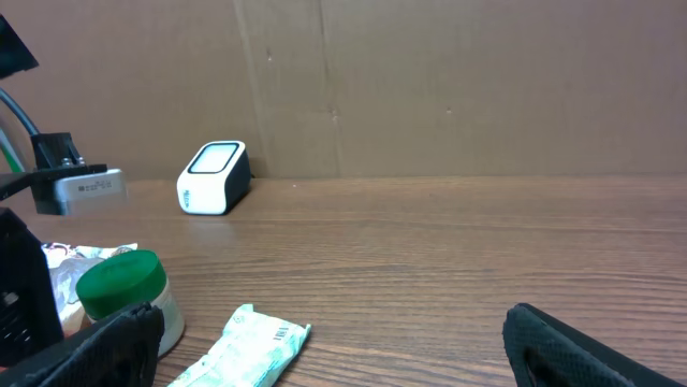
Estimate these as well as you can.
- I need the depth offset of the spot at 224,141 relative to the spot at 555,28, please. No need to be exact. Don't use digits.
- one hundred forty-five millimetres
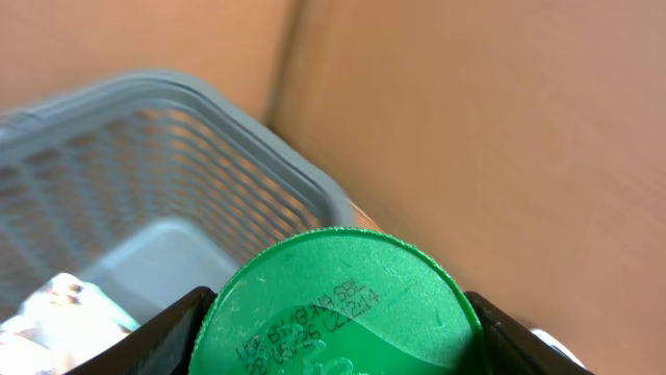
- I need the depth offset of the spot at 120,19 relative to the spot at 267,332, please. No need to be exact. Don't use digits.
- three hundred twenty-nine millimetres
